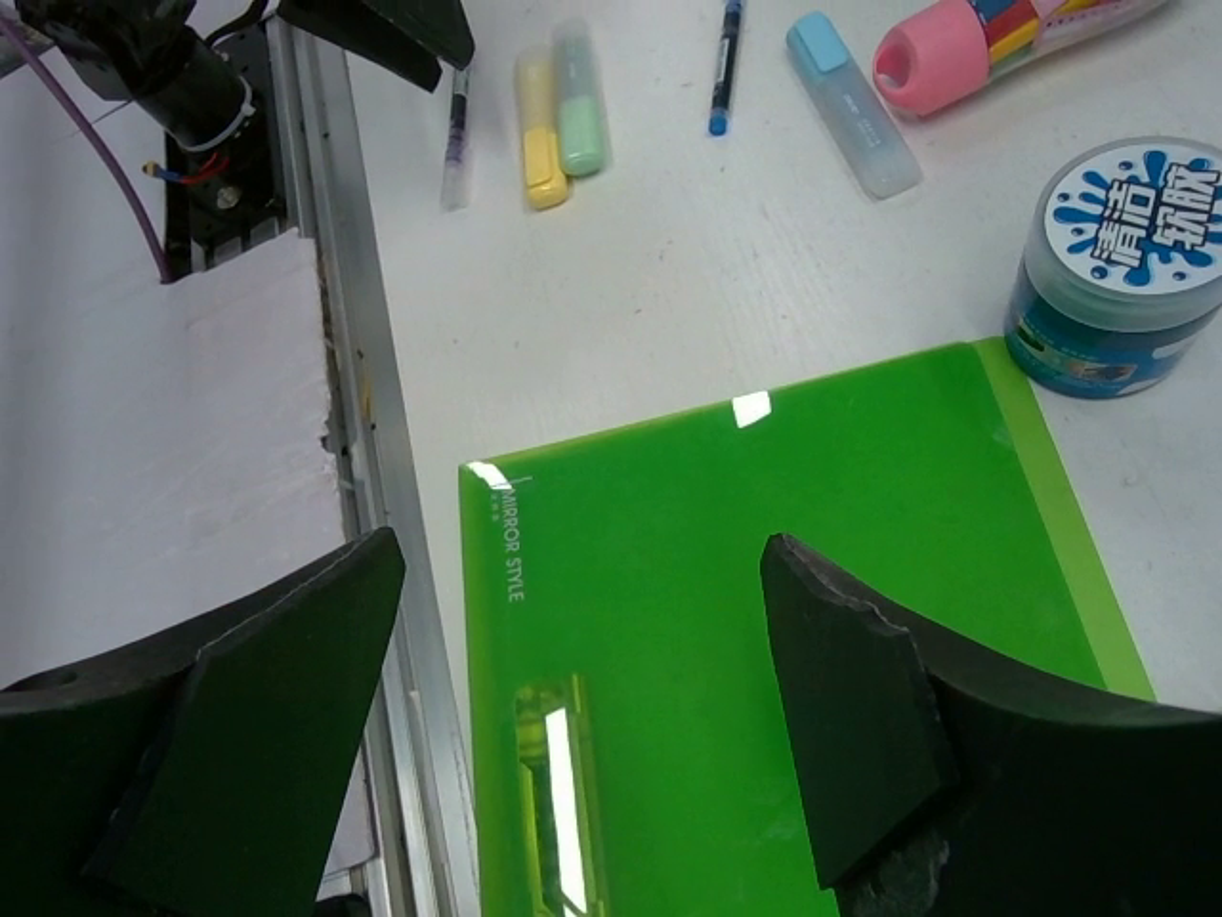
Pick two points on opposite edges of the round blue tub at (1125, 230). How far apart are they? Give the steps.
Physical span ≈ 8.9 cm
Edge pixels: (1113, 142), (1113, 396)
Span in pixels = 396 - 142 = 254 px
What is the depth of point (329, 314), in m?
0.444
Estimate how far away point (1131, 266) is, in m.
0.232
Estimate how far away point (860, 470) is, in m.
0.306
